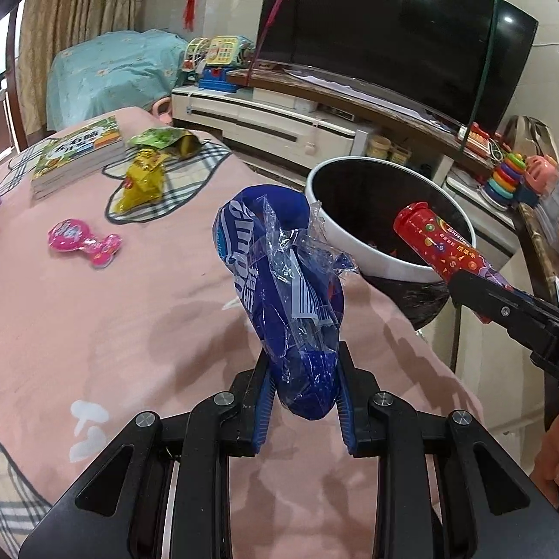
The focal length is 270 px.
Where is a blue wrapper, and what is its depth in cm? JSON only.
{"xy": [284, 268], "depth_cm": 9.7}
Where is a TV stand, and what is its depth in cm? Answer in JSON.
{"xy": [272, 80], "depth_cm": 92.1}
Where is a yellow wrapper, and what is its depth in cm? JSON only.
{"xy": [143, 181], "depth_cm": 20.8}
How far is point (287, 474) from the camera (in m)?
0.124
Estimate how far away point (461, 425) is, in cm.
5.9
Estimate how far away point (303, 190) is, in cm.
114.2
